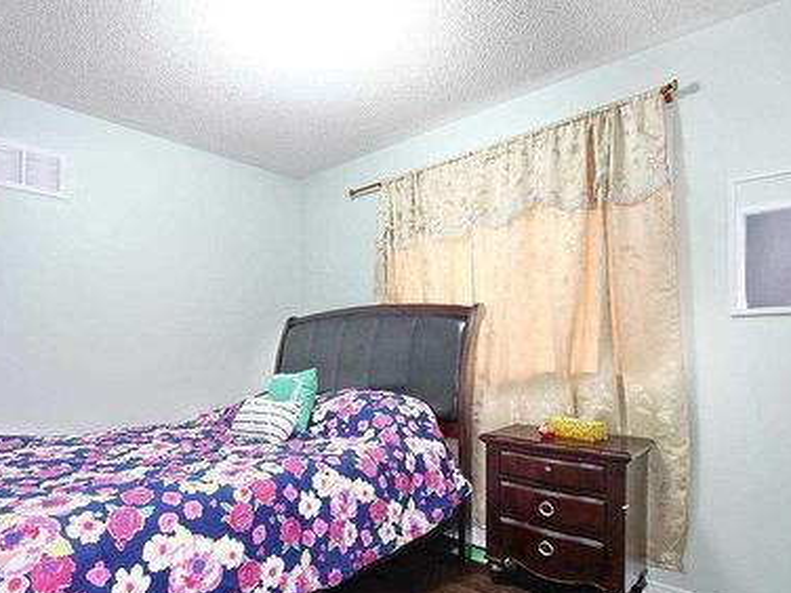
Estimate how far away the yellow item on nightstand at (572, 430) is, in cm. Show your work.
Edge pixels: (543, 425), (608, 432)
Actual span: about 28.8 cm
Apparent span = sqrt((608 - 543)^2 + (432 - 425)^2) = 65 px
Focal length: about 500 px
Distance from the camera = focal length * actual span / apparent span = 500 * 28.8 / 65 = 221.5 cm
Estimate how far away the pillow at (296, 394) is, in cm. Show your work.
Edge pixels: (295, 372), (295, 433)
Actual span: about 32.6 cm
Apparent span = 433 - 372 = 61 px
Distance from the camera = focal length * actual span / apparent span = 500 * 32.6 / 61 = 267.2 cm
